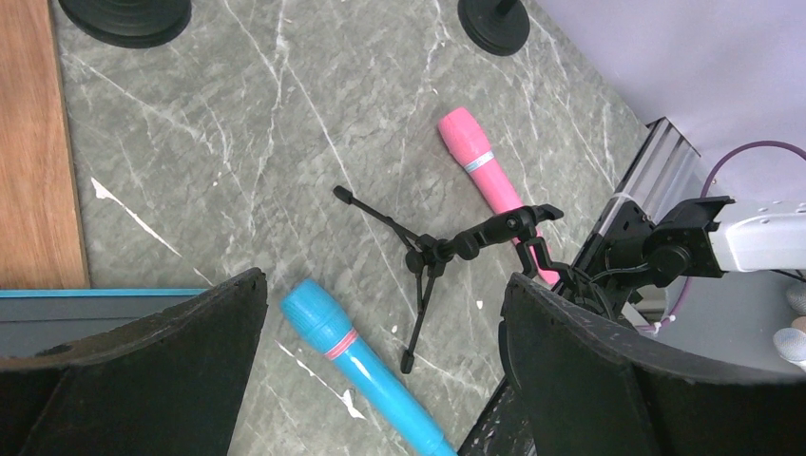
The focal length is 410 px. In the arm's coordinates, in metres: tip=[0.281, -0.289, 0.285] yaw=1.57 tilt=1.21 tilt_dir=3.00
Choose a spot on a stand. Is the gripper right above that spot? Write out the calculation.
Stand: at (431, 251)
Where the gripper would land: (297, 323)
Error right in the picture ≈ 0.115 m
Error up in the picture ≈ 0.069 m
Picture right, in the arm's axes = (cos(yaw), sin(yaw)) = (cos(1.57), sin(1.57)) = (0.001, 1.000)
Picture up, in the arm's axes = (-sin(yaw), cos(yaw)) = (-1.000, 0.001)
Move = error right * picture right + error up * picture up = 0.115 * (0.001, 1.000) + 0.069 * (-1.000, 0.001) = (-0.069, 0.115) m
Goal = tip + move = (0.281, -0.289) + (-0.069, 0.115) = (0.212, -0.174) m
Length of the move = sqrt((-0.069)^2 + 0.115^2) = 0.134 m
Lined up (within 0.02 m)? 0.134 >= 0.02, so no
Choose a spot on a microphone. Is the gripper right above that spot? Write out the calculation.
Microphone: at (463, 135)
Where the gripper would land: (297, 323)
Error right in the picture ≈ 0.164 m
Error up in the picture ≈ 0.213 m
Picture right, in the arm's axes = (cos(yaw), sin(yaw)) = (cos(1.57), sin(1.57)) = (0.001, 1.000)
Picture up, in the arm's axes = (-sin(yaw), cos(yaw)) = (-1.000, 0.001)
Move = error right * picture right + error up * picture up = 0.164 * (0.001, 1.000) + 0.213 * (-1.000, 0.001) = (-0.213, 0.164) m
Goal = tip + move = (0.281, -0.289) + (-0.213, 0.164) = (0.068, -0.125) m
Length of the move = sqrt((-0.213)^2 + 0.164^2) = 0.269 m
Lined up (within 0.02 m)? 0.269 >= 0.02, so no
